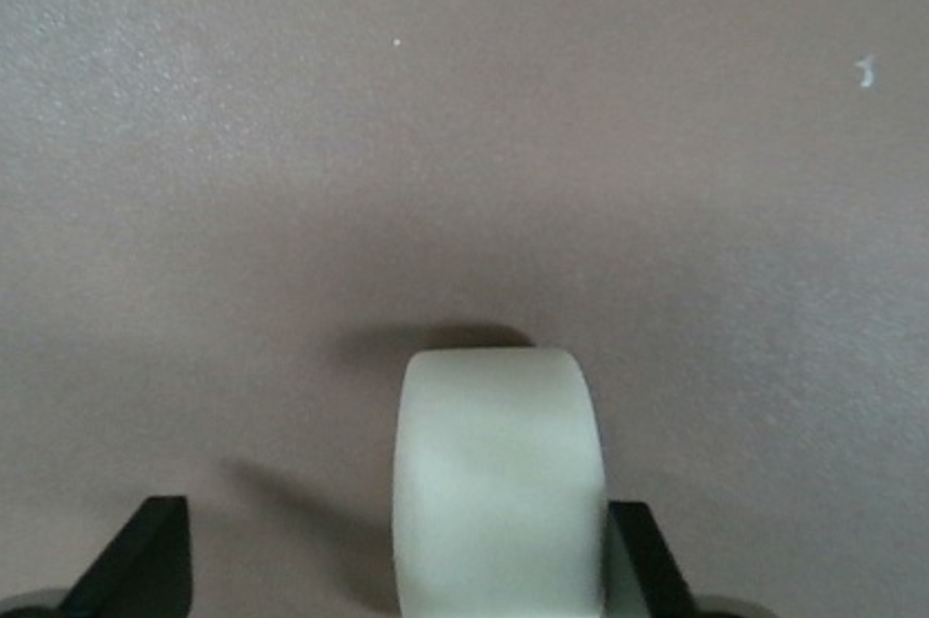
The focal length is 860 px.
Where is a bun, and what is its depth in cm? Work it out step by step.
Pixel: (492, 507)
Endpoints: (392, 513), (605, 513)
Size in pixels = 605 - 392 = 213 px
Actual size ≈ 3.6 cm
Depth = focal length · actual size / size in pixels = 860 · 3.6 / 213 = 14.5 cm
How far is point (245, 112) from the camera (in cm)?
17.1
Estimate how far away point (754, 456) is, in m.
0.186
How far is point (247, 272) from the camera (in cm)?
17.3
